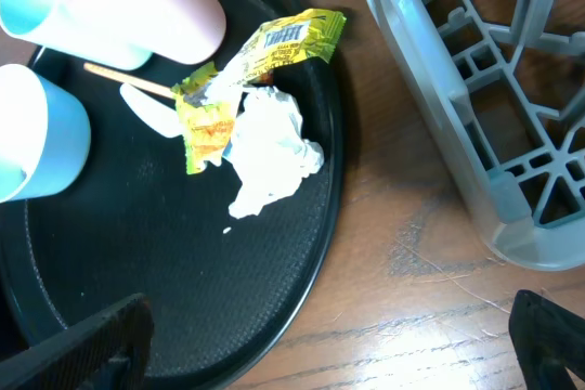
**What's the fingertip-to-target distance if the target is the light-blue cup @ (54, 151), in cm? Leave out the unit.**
29.4

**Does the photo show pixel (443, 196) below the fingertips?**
no

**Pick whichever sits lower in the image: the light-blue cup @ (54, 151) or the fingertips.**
the fingertips

